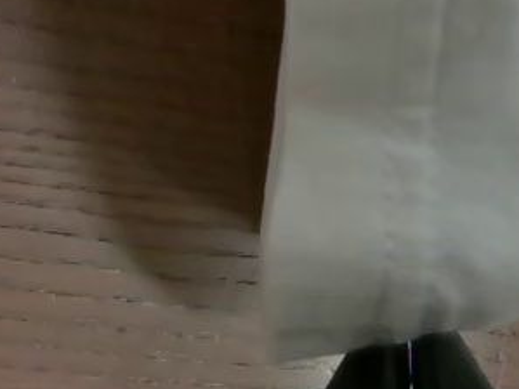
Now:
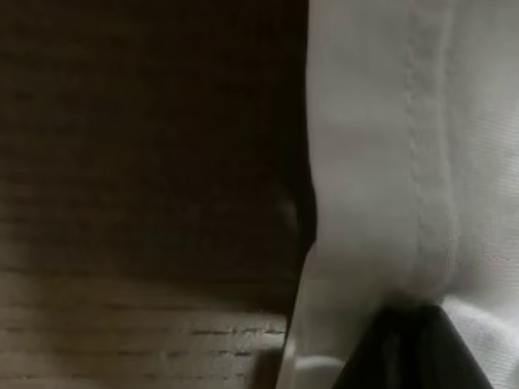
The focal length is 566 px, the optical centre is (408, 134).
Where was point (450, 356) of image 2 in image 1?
on the gripper
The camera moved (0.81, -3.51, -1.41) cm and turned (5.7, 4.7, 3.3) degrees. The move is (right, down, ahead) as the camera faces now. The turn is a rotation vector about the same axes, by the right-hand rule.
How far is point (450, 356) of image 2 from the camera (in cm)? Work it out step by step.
In image 1: it moves with the camera, so can't triangulate
Estimated depth ≈ 7.2 cm
